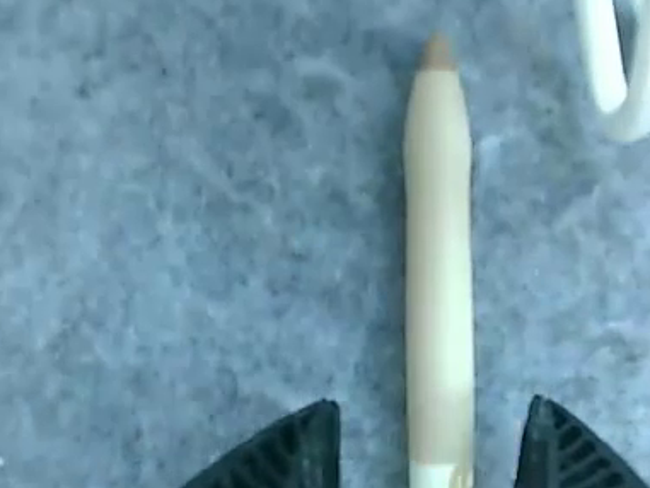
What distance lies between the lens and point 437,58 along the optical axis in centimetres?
12.8

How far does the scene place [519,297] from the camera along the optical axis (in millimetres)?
129

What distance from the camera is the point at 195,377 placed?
0.441ft

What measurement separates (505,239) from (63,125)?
0.079 metres

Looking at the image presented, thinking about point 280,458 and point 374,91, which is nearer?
point 280,458

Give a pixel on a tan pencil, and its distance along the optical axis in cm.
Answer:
(437,280), 12.3 cm

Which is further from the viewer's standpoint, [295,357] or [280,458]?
[295,357]

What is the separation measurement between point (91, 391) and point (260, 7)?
0.237ft

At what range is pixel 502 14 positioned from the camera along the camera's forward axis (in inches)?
5.18

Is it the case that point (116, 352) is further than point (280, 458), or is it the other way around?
point (116, 352)

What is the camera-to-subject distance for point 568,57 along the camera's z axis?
5.12 inches

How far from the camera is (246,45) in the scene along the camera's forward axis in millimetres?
136

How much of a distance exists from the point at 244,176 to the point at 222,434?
0.146 feet

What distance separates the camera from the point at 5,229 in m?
0.139

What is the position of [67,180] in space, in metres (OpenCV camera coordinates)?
(-0.044, -0.011, 0.138)

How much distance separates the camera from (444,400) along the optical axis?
122mm

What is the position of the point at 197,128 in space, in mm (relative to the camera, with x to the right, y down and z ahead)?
(-22, -20, 136)
